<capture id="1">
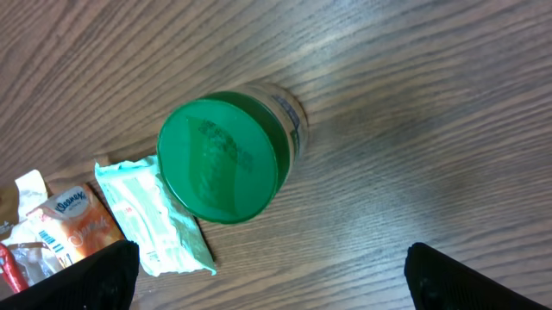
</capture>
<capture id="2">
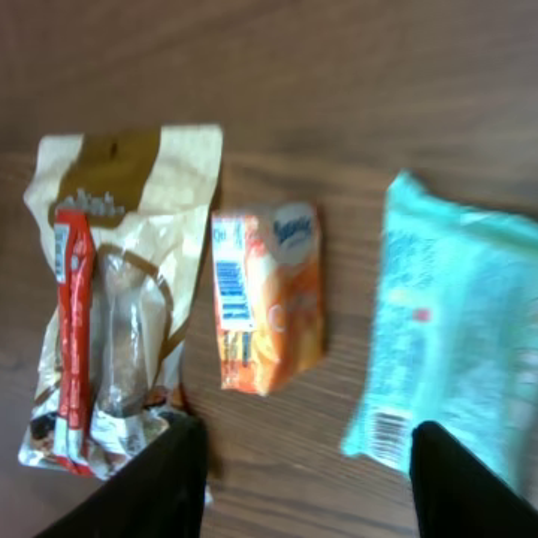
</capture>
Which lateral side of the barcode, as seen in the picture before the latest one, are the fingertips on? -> right
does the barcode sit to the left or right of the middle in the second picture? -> right
